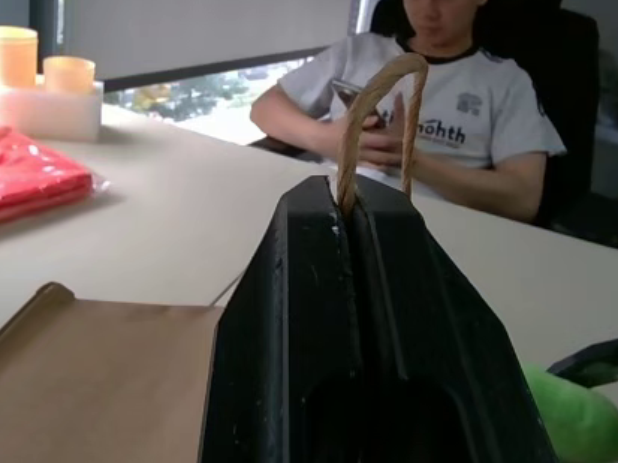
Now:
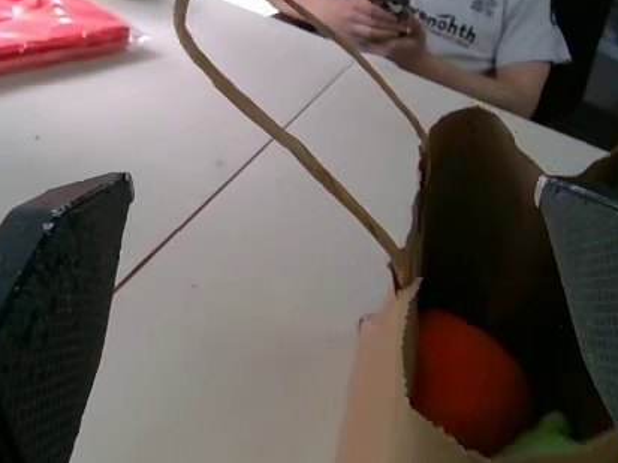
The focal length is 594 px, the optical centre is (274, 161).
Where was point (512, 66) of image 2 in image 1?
[509, 160]
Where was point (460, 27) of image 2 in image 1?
[448, 130]
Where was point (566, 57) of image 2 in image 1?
[560, 148]
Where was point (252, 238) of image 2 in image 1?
hidden
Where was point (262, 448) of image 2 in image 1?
out of view
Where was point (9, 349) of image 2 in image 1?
on the gripper
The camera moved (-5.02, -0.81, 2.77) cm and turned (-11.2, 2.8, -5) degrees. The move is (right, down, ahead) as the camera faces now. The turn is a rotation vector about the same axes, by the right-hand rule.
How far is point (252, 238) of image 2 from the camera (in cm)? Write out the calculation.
Same point in image 1: hidden, so can't triangulate
Depth ~ 38.0 cm
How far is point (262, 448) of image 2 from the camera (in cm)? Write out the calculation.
Same point in image 1: out of view, so can't triangulate
Depth ~ 25.8 cm
